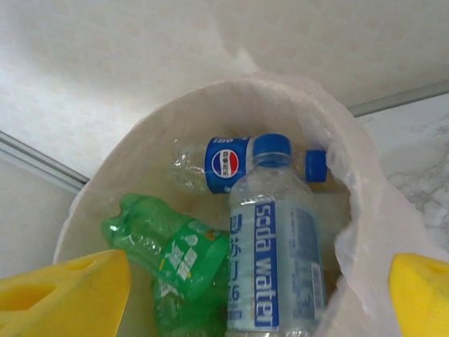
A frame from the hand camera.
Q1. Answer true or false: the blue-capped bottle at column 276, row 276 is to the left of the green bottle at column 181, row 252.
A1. False

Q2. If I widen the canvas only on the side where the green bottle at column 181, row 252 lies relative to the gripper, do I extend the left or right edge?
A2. Left

